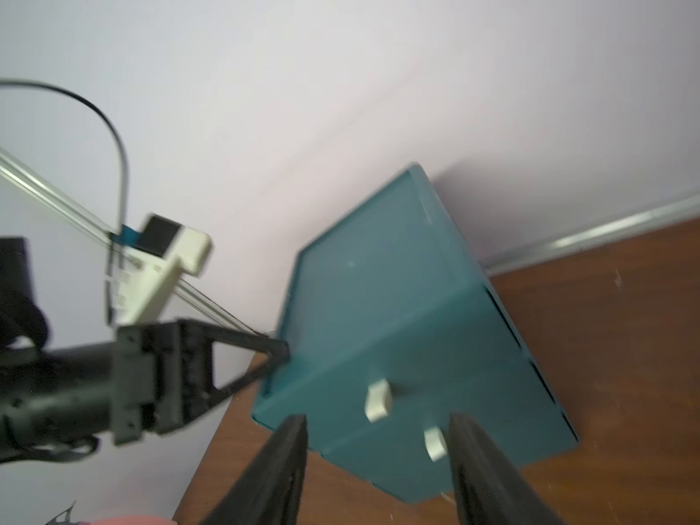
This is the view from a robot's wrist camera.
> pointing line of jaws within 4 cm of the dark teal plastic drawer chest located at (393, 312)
Yes.
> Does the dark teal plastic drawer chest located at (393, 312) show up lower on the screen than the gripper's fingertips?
No.
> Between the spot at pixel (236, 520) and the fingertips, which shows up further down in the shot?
The spot at pixel (236, 520).
